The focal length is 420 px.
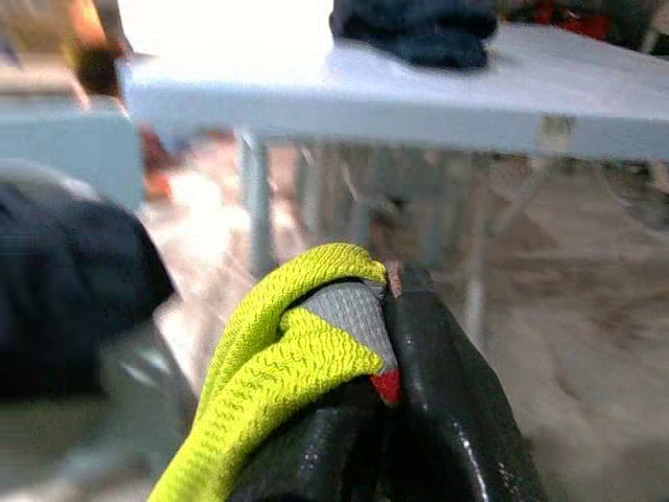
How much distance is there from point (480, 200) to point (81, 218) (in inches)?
29.53

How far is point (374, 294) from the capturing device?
7.7 cm

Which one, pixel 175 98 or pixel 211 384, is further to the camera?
pixel 175 98

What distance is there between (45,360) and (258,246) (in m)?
0.871

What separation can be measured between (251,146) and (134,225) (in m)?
0.663

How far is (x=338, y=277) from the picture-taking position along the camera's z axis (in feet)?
0.248

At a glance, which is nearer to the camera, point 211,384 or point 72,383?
point 211,384

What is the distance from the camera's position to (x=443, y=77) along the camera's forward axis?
0.431 m

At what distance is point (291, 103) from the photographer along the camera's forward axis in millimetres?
361

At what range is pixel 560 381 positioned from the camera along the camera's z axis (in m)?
1.017

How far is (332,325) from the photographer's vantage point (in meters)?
0.066

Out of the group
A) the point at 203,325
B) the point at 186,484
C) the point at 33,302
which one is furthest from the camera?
the point at 203,325

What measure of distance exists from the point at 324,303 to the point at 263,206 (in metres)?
1.123

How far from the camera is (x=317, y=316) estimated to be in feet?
0.223

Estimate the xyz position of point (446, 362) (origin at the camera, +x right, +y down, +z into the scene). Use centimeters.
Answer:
(1.6, 1.7, 6.1)

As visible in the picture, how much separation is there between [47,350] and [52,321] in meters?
0.025

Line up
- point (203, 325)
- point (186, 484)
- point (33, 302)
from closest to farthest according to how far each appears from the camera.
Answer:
point (186, 484)
point (33, 302)
point (203, 325)

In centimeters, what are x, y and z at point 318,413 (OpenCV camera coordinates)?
(-0.2, 2.2, 5.6)

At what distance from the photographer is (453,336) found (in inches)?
2.68

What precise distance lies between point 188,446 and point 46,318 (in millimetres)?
378

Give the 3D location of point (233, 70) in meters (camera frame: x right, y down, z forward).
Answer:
(-0.090, -0.159, 0.381)

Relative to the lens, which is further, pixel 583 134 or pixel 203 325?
pixel 203 325

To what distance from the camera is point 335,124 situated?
0.368 meters
